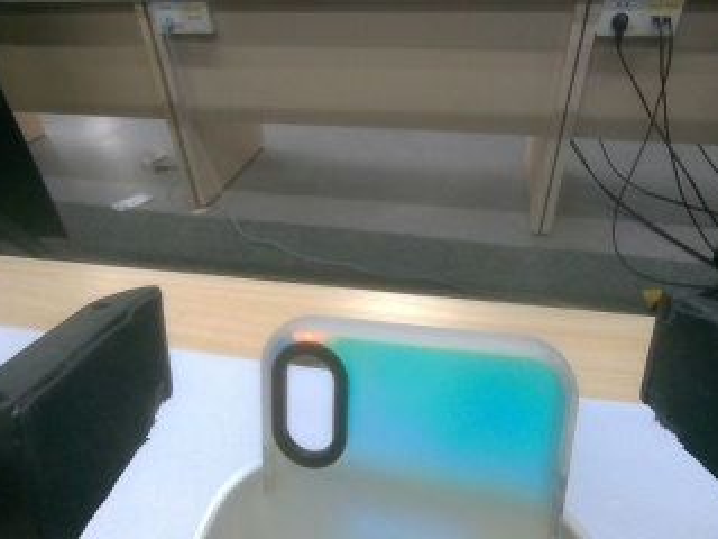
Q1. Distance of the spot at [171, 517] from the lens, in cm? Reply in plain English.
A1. 22.2 centimeters.

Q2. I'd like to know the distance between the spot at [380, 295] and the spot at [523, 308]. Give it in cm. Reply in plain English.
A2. Roughly 10.3 centimeters in a straight line.

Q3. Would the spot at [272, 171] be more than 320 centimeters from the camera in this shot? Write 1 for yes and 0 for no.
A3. 0

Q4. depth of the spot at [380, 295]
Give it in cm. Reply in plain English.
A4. Estimated at 36.7 centimeters.

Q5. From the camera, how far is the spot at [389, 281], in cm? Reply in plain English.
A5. Close to 142.5 centimeters.

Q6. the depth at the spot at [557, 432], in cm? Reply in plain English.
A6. Roughly 11.3 centimeters from the viewpoint.

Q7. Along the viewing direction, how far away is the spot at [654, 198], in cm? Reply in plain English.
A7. I'd estimate 170.9 centimeters.

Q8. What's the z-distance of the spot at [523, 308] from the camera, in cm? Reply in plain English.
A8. The spot at [523, 308] sits about 33.9 centimeters away.

